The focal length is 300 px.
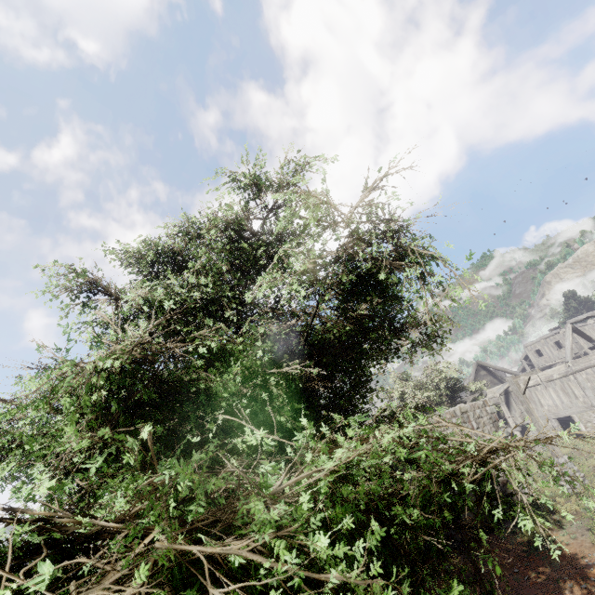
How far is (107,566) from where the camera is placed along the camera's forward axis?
102 centimetres

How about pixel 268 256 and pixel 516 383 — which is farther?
pixel 516 383

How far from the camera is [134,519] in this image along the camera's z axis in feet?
5.15

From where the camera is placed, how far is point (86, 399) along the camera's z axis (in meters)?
2.36

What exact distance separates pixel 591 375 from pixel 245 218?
2727 centimetres

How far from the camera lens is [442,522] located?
239cm

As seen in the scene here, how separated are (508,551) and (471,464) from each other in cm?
1208

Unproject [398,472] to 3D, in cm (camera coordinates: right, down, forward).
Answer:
(152, 264, 448)

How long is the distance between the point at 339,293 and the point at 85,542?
13.7 ft

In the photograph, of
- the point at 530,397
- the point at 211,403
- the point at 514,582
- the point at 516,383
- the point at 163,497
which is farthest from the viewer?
the point at 530,397

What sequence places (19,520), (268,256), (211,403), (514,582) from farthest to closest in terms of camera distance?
(514,582) > (268,256) > (211,403) > (19,520)

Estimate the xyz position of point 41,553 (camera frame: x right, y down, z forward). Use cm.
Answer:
(-141, 141, 163)

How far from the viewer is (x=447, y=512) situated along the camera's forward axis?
2.38 m

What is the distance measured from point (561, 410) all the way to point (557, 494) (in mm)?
12420

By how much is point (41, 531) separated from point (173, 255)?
18.0 feet

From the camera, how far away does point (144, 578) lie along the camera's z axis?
3.18 feet

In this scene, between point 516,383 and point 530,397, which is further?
point 530,397

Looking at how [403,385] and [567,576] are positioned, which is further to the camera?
[403,385]

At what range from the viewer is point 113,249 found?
6.12 m

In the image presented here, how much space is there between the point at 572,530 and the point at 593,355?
16261 mm

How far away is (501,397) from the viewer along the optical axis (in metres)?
25.9

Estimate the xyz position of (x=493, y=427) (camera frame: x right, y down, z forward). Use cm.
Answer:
(1025, 679, 1558)

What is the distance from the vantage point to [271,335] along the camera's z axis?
4.98m
